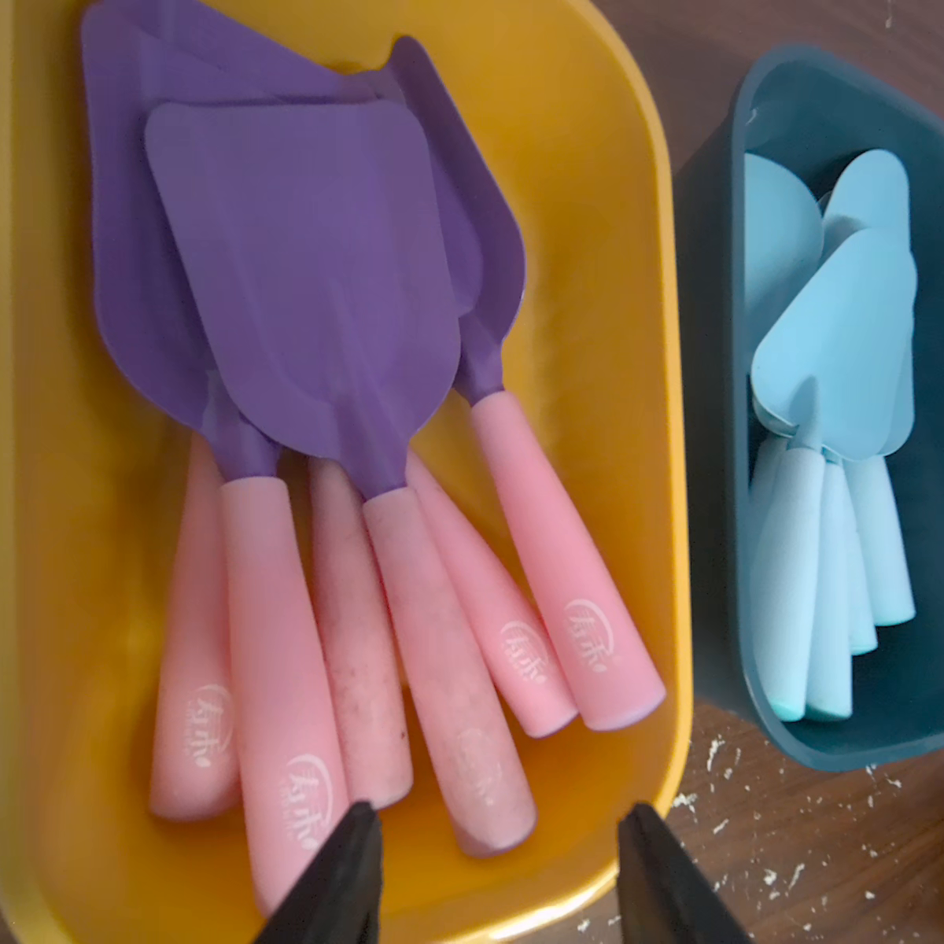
the yellow box seen at [661, 407] depth (from camera): 166mm
claw alignment to the yellow box seen at [661, 407]: 53mm to the right; 35mm up
